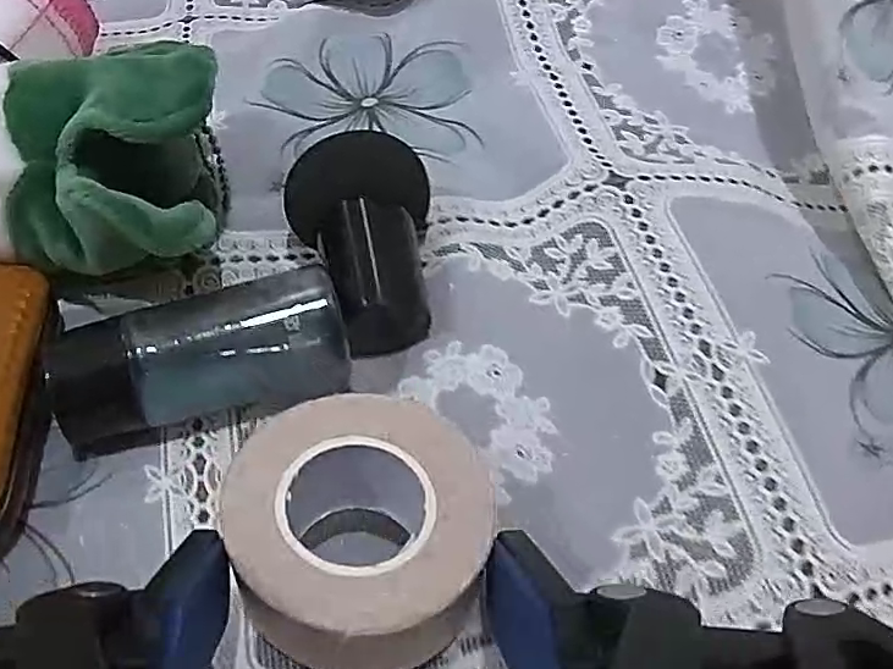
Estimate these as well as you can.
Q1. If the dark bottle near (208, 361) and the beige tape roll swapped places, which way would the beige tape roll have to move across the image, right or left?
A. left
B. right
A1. A

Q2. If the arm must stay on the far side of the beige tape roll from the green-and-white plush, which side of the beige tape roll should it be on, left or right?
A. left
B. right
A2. B

